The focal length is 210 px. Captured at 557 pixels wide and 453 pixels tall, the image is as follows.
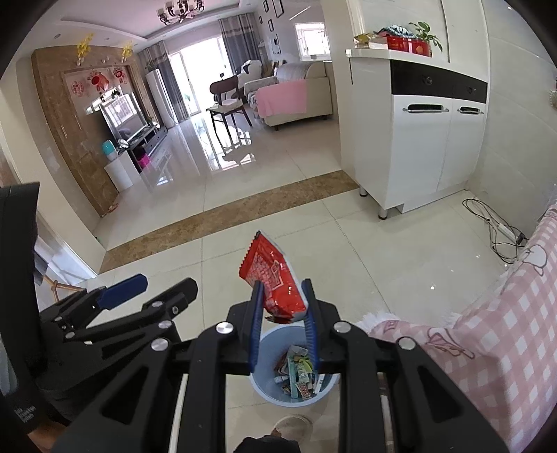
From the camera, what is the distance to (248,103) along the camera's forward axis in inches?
115.04

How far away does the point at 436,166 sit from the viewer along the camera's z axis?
891 mm

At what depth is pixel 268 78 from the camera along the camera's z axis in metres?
2.802

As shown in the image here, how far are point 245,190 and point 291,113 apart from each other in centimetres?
129.2

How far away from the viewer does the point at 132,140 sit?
2.665m

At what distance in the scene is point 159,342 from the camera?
0.063 meters

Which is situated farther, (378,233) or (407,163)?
(378,233)

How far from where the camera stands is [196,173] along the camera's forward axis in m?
1.962

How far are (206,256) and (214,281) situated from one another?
0.193 m

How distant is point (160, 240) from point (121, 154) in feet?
6.200

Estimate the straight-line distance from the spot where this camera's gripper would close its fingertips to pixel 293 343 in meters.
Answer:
0.620

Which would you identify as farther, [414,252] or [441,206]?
[441,206]

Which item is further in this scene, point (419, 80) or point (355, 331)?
point (419, 80)

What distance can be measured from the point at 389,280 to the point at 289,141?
1.715 metres

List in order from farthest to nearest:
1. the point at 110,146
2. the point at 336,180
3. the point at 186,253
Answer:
the point at 110,146 → the point at 336,180 → the point at 186,253

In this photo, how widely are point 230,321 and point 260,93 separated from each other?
238.2 cm

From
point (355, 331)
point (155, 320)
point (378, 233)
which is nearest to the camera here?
point (355, 331)

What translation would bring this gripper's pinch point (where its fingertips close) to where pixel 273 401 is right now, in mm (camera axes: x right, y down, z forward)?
(-18, 380, 282)

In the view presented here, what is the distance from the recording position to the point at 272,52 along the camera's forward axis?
317.5cm

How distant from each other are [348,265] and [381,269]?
0.154 metres

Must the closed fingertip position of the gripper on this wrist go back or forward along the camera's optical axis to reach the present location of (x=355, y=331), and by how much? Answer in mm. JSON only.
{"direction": "back", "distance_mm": 57}

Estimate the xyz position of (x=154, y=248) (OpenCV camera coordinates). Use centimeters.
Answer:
(-86.8, 10.7, 129.0)

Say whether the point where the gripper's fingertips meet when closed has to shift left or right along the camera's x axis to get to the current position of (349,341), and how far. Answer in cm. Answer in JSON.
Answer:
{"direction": "right", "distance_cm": 2.4}

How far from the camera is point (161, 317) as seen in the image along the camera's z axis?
0.332ft

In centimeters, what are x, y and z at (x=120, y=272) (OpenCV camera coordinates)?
(-112.8, 28.0, 119.1)

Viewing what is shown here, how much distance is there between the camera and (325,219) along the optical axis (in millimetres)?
1172

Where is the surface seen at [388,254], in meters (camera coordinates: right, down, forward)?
(0.518, 0.102, 0.937)
